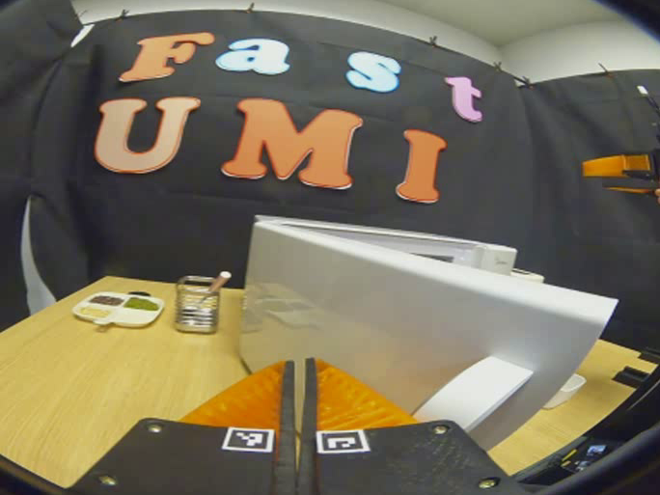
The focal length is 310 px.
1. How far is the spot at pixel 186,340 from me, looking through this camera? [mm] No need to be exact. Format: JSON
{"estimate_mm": 459}
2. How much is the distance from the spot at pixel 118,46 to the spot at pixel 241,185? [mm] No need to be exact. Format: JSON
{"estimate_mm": 779}
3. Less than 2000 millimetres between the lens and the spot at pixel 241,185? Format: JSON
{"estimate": true}
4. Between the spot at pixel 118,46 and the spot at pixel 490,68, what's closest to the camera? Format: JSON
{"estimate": "spot at pixel 118,46"}
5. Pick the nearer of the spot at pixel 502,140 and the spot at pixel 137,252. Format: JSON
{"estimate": "spot at pixel 137,252"}
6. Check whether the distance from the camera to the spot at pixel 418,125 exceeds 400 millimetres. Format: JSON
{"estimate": true}
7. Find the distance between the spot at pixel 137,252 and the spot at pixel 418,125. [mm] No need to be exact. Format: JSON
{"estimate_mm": 937}
